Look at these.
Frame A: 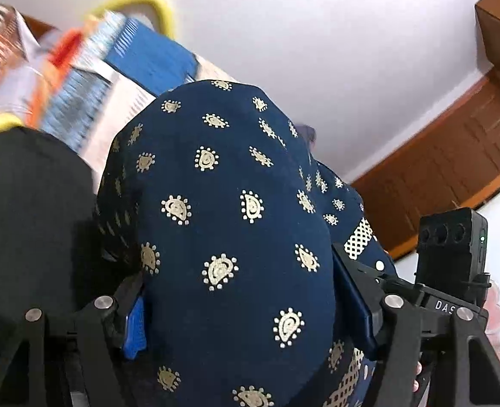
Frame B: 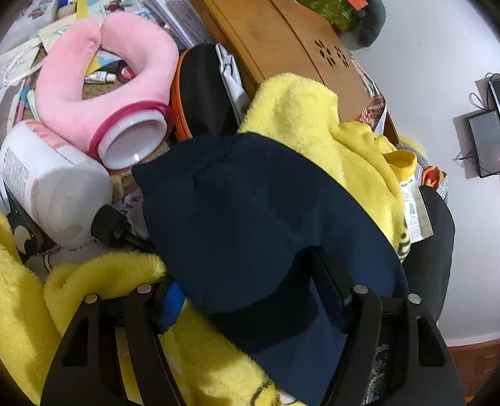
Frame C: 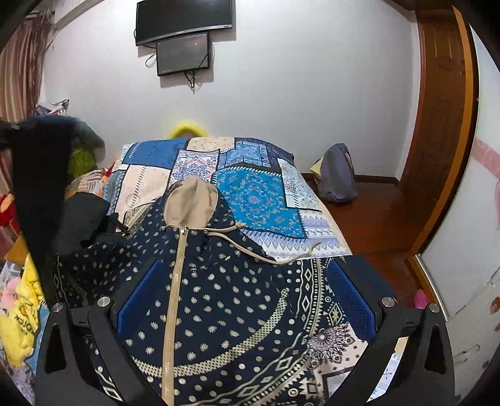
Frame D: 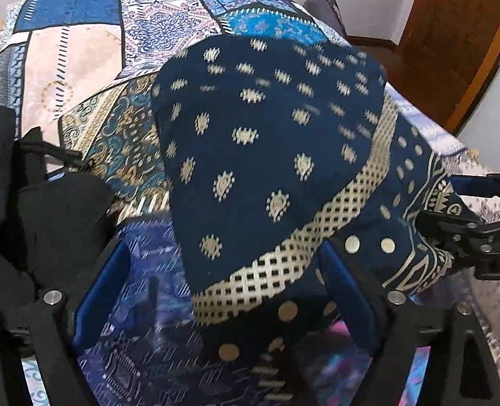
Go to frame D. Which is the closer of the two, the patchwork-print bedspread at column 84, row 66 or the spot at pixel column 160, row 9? The patchwork-print bedspread at column 84, row 66
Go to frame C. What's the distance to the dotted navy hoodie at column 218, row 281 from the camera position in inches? 11.6 in
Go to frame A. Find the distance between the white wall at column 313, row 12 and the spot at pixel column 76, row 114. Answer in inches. 50.1 in
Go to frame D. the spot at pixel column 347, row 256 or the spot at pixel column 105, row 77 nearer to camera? The spot at pixel column 347, row 256
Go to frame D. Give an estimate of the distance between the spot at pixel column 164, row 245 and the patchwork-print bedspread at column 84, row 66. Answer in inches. 12.9 in
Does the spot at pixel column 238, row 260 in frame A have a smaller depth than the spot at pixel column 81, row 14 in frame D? Yes
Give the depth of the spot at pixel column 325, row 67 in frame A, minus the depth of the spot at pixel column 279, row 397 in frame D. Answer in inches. 49.2 in
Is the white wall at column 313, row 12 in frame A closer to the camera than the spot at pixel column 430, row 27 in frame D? Yes
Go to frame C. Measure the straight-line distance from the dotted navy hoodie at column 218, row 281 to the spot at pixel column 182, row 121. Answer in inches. 54.5 in
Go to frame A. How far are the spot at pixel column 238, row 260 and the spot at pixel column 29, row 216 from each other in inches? 8.5 in
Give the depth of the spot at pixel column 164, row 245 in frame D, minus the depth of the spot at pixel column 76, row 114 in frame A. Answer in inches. -5.4 in
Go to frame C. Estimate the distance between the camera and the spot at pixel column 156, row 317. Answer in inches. 8.8 in
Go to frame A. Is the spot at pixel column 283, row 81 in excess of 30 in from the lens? Yes
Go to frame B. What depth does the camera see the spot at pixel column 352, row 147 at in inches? 7.2 in
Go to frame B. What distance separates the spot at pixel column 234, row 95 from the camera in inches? 7.8 in
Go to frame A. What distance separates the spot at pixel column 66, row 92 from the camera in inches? 11.9 in
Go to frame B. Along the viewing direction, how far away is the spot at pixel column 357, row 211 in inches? 5.1 in
